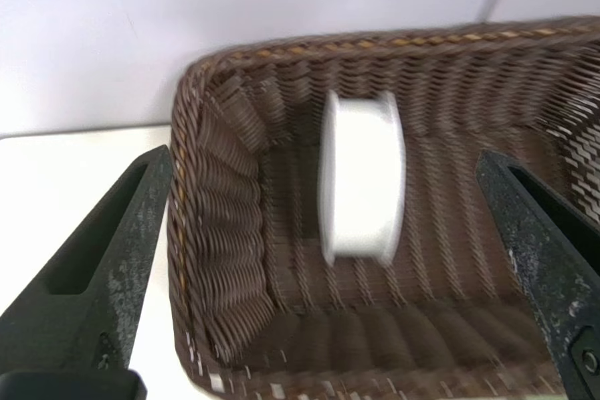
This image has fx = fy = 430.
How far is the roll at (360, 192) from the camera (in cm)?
25.3
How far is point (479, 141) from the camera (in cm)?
33.1
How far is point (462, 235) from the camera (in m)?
0.312
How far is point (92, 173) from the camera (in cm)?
37.2
